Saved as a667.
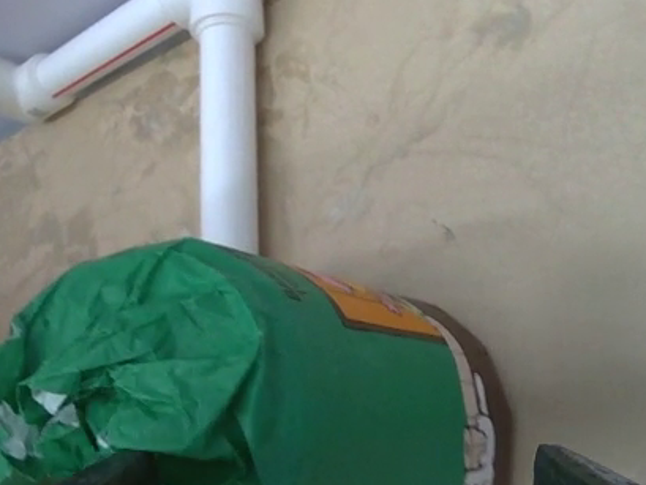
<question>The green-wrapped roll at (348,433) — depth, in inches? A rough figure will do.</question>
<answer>It's roughly 6 inches from the lens.</answer>
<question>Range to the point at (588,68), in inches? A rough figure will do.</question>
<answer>Somewhere near 9 inches.</answer>
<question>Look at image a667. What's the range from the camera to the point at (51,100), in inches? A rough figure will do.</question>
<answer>17 inches.</answer>
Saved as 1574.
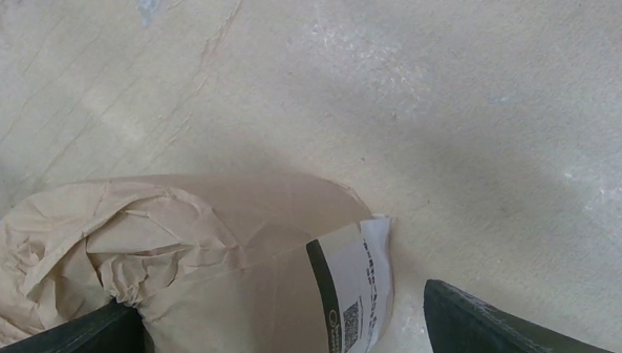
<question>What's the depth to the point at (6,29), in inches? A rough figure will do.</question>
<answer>Maybe 12 inches.</answer>
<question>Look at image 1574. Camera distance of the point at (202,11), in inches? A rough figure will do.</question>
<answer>Maybe 9 inches.</answer>
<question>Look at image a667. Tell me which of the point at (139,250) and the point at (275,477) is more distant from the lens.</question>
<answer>I think the point at (139,250).</answer>
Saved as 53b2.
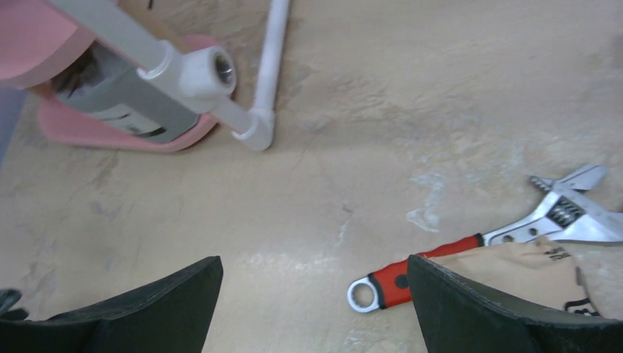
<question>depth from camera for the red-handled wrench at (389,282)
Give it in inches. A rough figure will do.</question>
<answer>Looks like 11 inches.</answer>
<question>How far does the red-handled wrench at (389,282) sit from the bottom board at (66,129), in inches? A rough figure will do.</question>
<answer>Best guess: 22 inches.</answer>
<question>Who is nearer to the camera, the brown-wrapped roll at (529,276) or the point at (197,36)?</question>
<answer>That's the brown-wrapped roll at (529,276).</answer>
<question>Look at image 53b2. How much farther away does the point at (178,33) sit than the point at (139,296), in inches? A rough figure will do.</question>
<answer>Around 17 inches deeper.</answer>
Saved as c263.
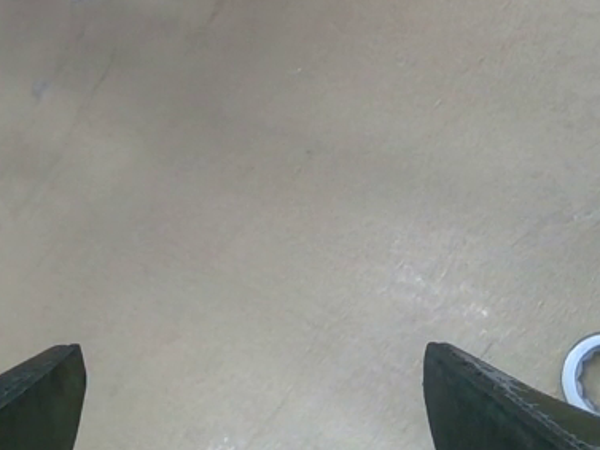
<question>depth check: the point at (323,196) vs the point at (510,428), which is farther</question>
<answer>The farther one is the point at (323,196).</answer>
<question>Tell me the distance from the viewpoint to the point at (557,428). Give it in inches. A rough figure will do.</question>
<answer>Close to 4 inches.</answer>
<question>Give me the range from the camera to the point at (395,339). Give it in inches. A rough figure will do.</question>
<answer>The point at (395,339) sits about 10 inches away.</answer>
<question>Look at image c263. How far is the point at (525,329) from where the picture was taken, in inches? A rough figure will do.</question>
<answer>The point at (525,329) sits about 10 inches away.</answer>
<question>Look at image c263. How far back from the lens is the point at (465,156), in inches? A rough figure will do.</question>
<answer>Its depth is about 11 inches.</answer>
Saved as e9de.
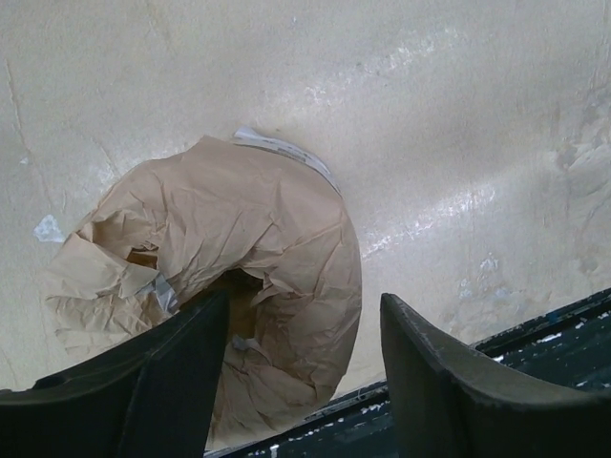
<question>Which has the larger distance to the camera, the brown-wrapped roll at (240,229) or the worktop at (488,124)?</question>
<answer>I'd go with the worktop.</answer>
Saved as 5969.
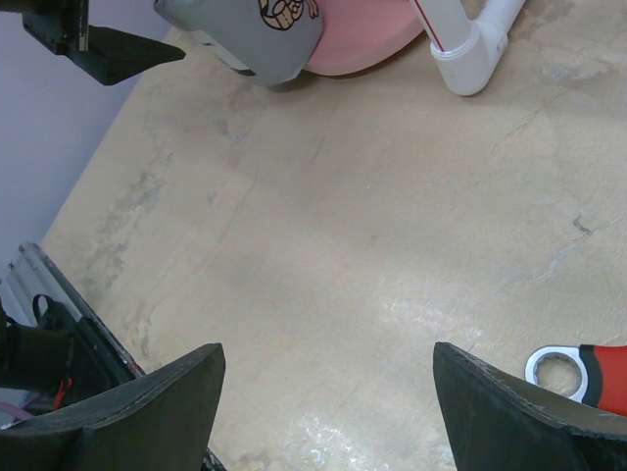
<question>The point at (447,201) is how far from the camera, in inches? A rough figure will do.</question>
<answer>The point at (447,201) sits about 12 inches away.</answer>
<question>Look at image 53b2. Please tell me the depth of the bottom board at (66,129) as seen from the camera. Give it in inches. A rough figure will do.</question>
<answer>Approximately 20 inches.</answer>
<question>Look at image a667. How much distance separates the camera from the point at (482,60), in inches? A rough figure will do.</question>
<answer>Roughly 10 inches from the viewpoint.</answer>
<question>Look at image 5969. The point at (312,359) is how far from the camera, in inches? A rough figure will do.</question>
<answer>Maybe 12 inches.</answer>
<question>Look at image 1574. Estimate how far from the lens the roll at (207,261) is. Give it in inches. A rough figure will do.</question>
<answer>I'd estimate 4 inches.</answer>
